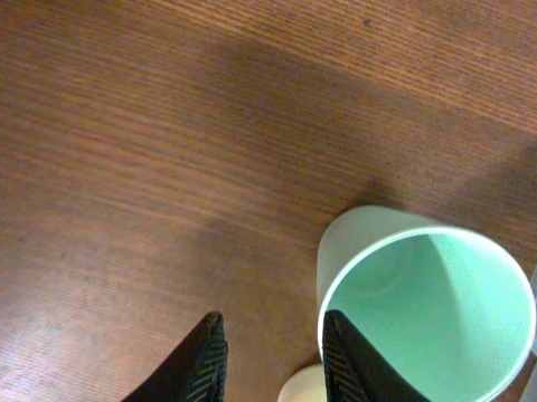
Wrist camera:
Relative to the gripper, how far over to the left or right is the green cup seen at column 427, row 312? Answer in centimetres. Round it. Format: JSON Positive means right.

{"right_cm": 7}

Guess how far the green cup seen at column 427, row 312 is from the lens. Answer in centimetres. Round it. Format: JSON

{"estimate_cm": 18}

